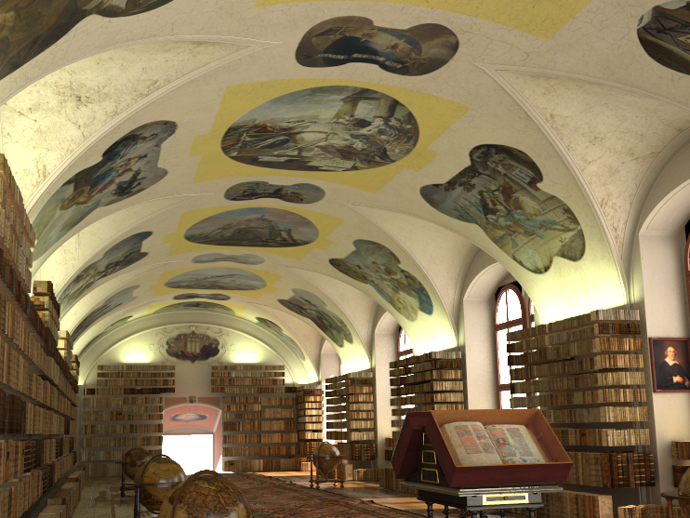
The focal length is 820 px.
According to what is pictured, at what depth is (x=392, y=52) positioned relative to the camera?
1281 cm

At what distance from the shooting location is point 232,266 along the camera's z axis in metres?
28.7

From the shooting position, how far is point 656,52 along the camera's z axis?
11354 mm

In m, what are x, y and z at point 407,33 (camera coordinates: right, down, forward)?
(0.91, -3.30, 12.20)

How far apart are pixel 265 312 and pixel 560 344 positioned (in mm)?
20928

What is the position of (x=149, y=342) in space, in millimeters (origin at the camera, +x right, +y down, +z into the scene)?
(-8995, 3846, 37592)

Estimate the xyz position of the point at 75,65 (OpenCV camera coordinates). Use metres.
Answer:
(-3.69, -2.65, 11.34)

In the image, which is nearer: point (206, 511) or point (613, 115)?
point (206, 511)

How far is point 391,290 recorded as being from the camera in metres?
25.0

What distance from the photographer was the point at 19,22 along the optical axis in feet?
25.5

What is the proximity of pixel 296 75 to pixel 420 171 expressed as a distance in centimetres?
479

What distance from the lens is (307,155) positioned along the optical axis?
57.2 feet

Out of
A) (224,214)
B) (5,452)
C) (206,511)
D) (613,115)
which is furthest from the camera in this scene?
(224,214)

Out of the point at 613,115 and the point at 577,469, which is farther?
the point at 577,469

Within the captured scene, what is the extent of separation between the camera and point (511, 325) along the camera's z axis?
21773 mm

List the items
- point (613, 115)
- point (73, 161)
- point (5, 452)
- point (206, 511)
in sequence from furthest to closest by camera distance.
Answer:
point (613, 115), point (73, 161), point (5, 452), point (206, 511)

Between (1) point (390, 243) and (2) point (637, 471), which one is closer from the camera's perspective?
(2) point (637, 471)

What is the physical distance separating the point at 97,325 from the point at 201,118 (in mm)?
22388

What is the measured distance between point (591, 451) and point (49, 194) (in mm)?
10783

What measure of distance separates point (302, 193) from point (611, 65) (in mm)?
9542

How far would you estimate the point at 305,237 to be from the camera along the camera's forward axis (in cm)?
2396

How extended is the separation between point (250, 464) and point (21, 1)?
31230 millimetres

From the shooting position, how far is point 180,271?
28.6 meters
